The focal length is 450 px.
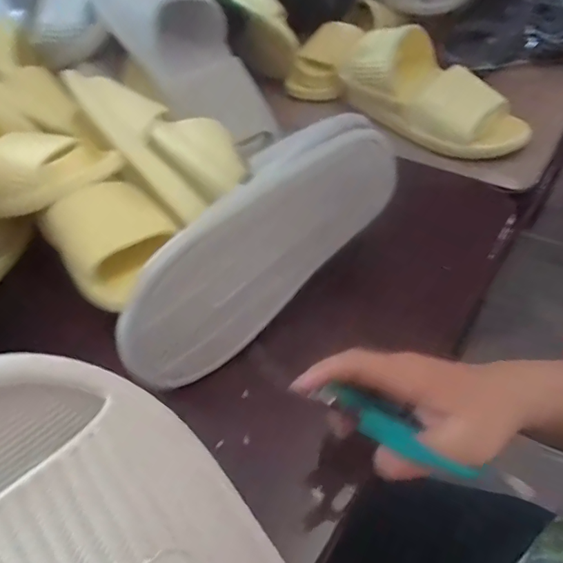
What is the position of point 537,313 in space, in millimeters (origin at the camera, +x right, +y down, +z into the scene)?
(706, 89, 1231)

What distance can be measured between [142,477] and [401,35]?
0.574 metres

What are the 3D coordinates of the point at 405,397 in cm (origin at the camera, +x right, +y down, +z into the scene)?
(7.2, 6.7, 26.0)

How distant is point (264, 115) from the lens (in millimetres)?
546

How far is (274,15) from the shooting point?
633 mm

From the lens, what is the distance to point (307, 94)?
660mm

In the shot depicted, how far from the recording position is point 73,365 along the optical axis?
0.199m

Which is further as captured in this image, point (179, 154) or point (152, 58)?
point (152, 58)

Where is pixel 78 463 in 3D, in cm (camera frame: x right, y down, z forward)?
(-7.6, 6.8, 16.7)

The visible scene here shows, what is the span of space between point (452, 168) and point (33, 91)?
20.03 inches

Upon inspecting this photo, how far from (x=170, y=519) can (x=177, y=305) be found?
192mm

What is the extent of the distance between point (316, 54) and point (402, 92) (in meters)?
0.159

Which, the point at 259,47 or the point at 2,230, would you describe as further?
the point at 259,47

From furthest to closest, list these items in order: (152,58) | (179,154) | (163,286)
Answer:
(152,58), (179,154), (163,286)

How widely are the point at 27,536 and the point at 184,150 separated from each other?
0.341 metres

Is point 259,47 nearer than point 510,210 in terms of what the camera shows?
No

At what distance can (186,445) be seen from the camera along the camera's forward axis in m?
0.198

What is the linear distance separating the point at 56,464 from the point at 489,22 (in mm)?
784

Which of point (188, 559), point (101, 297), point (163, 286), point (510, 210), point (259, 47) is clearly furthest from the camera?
point (259, 47)

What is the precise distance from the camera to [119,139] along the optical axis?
44.3 cm

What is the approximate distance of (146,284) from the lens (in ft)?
1.075

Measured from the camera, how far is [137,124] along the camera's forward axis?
445mm

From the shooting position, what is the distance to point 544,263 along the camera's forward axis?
4.312 ft
